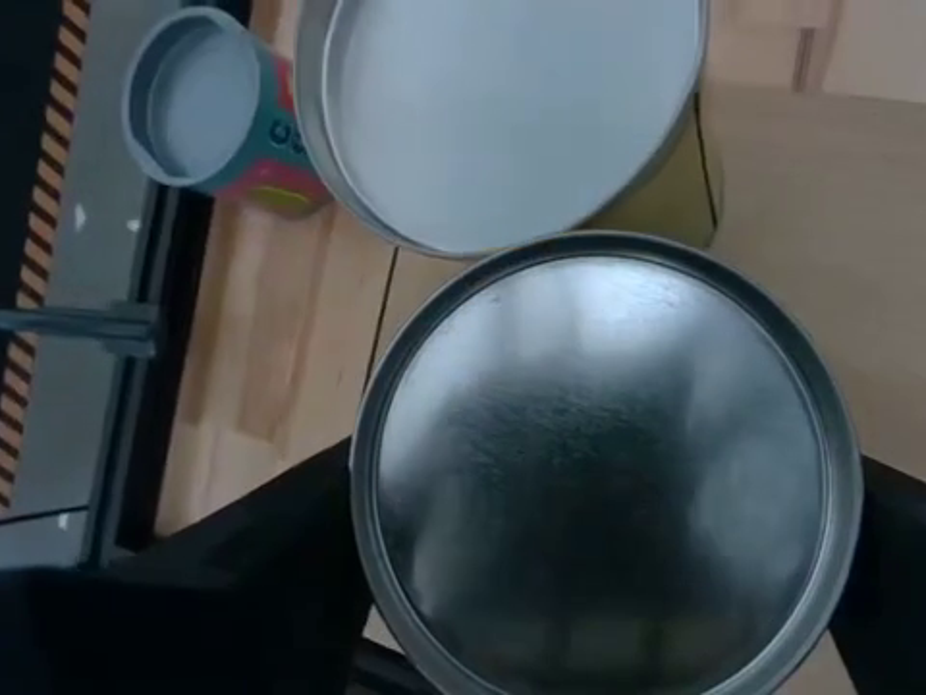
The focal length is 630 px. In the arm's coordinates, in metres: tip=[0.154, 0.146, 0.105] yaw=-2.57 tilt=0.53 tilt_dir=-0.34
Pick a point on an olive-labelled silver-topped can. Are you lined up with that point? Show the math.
Olive-labelled silver-topped can: at (606, 466)
Going straight down, the gripper lands at: (602, 462)
Gap right in the image ≈ 0.008 m
Gap up in the image ≈ 0.003 m
Image right, in the arm's axes = (cos(yaw), sin(yaw)) = (cos(-2.57), sin(-2.57)) = (-0.841, -0.541)
Image up, in the arm's axes = (-sin(yaw), cos(yaw)) = (0.541, -0.841)
Move = gap right · image right + gap up · image up = 0.008 · (-0.841, -0.541) + 0.003 · (0.541, -0.841) = (-0.005, -0.007) m
New position = tip + move = (0.154, 0.146) + (-0.005, -0.007) = (0.149, 0.139) m
Distance to move = √((-0.005)² + (-0.007)²) = 0.009 m
Lined up (within 0.02 m)? 0.009 < 0.02, so yes
